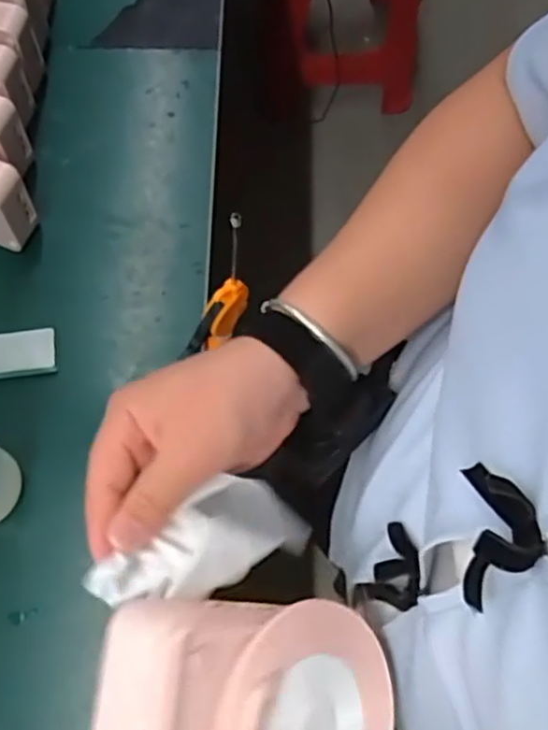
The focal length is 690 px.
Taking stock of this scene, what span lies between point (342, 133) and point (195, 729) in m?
1.548

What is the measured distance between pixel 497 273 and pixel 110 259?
51.5cm

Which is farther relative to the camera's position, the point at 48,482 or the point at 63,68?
the point at 63,68

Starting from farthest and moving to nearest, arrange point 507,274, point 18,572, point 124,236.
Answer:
1. point 124,236
2. point 18,572
3. point 507,274

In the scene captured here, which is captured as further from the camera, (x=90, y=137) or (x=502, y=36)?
(x=502, y=36)

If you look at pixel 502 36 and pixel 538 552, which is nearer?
pixel 538 552

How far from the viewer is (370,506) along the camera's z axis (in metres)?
0.373

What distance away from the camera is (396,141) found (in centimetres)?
169.5

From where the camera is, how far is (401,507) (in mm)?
350

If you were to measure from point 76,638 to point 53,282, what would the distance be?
33.9 cm

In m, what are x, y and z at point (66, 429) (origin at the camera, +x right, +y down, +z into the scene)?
(-0.198, 0.062, 0.654)

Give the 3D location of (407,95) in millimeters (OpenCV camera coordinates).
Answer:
(313, -636, 1628)

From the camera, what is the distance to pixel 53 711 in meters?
0.564

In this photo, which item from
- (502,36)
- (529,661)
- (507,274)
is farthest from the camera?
(502,36)

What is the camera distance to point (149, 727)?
271 millimetres

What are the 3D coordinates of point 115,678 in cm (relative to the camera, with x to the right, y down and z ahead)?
(-6.5, 12.8, 28.5)

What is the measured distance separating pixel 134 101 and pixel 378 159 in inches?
41.51

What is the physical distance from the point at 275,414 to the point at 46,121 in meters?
0.567

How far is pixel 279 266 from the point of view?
5.865 feet

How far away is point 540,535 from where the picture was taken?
0.780 ft

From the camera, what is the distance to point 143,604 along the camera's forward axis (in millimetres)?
307

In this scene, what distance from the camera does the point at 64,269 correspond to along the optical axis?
27.65 inches

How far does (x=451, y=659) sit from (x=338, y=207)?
5.228ft
